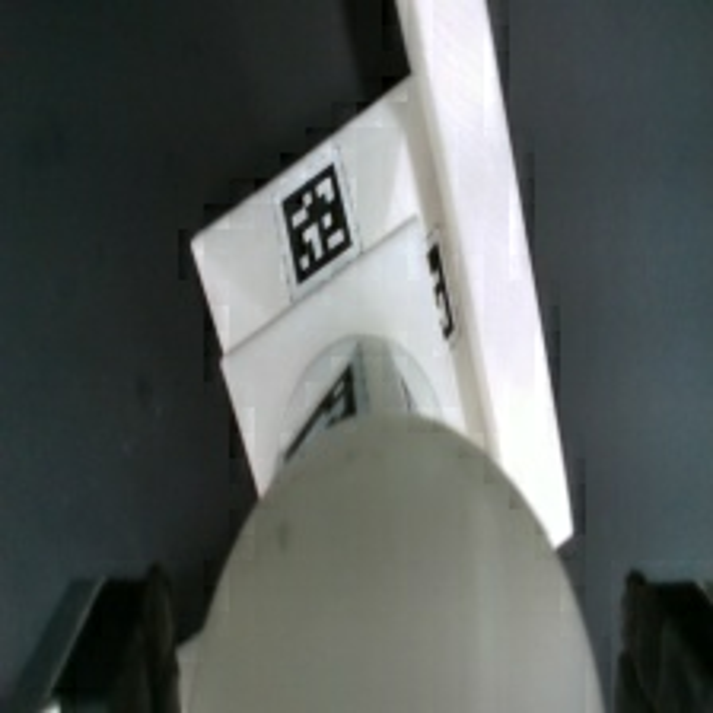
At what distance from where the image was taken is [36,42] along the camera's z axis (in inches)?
6.86

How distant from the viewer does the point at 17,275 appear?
0.609ft

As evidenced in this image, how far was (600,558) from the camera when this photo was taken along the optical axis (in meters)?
0.223

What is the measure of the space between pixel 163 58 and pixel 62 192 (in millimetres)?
47

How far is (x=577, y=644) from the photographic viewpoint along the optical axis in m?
0.071

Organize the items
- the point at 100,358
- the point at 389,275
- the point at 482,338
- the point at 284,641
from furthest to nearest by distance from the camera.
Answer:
the point at 100,358, the point at 482,338, the point at 389,275, the point at 284,641

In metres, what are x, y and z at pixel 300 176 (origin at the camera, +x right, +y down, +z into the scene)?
(-0.022, -0.035, 0.178)

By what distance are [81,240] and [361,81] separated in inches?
4.25

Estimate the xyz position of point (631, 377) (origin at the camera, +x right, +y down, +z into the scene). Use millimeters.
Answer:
(113, 6, 211)

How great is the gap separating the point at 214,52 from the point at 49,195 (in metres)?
0.067

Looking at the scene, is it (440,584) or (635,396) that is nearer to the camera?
(440,584)

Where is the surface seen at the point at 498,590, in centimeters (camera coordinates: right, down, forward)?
(1.8, 1.8, 6.6)

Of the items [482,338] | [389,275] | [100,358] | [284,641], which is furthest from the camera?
[100,358]

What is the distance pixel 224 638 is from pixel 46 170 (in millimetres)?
160

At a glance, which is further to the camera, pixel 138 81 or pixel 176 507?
pixel 176 507

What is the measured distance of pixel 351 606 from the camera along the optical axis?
0.203 feet

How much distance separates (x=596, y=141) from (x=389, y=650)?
0.172m

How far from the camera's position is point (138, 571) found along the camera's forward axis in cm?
20.7

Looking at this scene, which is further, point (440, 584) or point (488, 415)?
point (488, 415)

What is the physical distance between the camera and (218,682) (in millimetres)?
65

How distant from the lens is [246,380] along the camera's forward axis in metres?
0.133

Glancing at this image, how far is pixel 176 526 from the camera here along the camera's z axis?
205mm
